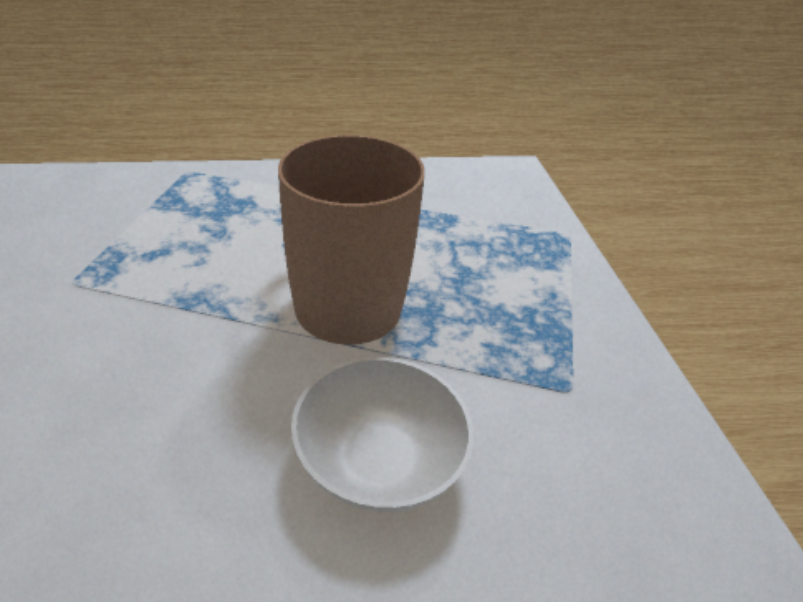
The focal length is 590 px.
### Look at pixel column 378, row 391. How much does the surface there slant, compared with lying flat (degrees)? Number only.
47

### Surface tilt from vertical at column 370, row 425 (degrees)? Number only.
90

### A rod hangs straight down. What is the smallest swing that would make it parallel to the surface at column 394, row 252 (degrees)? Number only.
2

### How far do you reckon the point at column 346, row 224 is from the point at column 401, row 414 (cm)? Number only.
13

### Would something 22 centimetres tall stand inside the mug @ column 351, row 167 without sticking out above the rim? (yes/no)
No.

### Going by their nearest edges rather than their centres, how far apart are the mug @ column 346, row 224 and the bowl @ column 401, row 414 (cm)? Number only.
4

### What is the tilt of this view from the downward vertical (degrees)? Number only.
49

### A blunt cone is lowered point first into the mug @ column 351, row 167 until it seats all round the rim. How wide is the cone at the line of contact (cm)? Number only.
9

